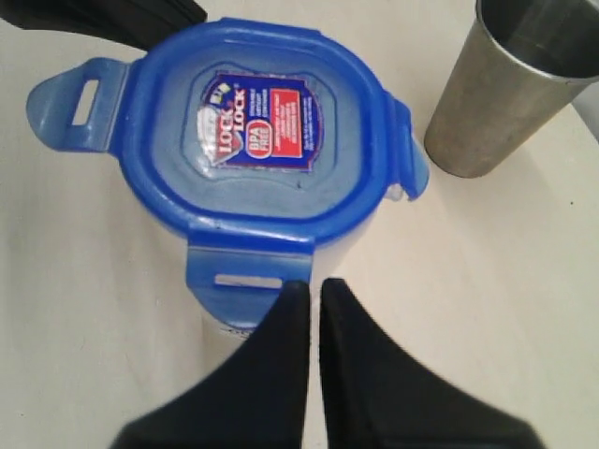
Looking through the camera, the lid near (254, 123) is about 135 millimeters away.
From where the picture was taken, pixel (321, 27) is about 410 millimeters away.
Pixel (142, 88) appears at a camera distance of 138 millimeters.
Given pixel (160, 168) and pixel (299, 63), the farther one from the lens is pixel (299, 63).
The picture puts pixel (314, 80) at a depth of 147 millimeters.
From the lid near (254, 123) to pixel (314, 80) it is 27 millimeters.
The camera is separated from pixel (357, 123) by 142 millimeters.
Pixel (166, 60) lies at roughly 144 millimeters from the camera.
